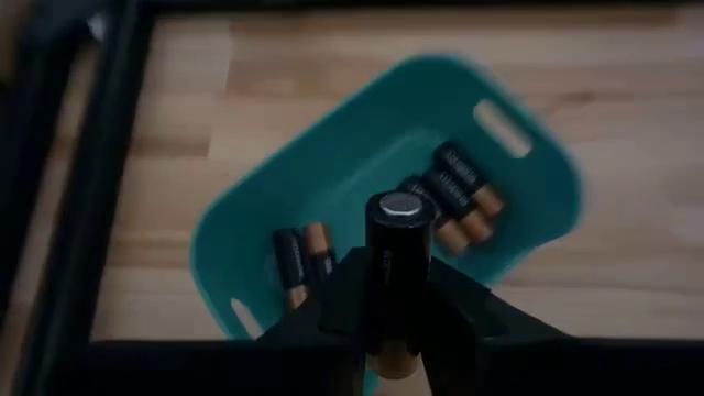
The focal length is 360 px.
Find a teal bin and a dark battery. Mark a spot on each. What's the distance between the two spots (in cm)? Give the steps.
Teal bin: at (367, 146), depth ≈ 20.0 cm
Dark battery: at (399, 210), depth ≈ 7.0 cm
Gap in the image plane ≈ 3.2 cm
Depth gap = 20.0 - 7.0 = 13.0 cm
Distance = sqrt(gap in the image plane^2 + depth gap^2) = sqrt(3.2^2 + 13.0^2) = 13.4 cm
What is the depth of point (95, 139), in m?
0.216
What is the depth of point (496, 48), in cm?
22.9
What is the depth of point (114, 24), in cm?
23.4
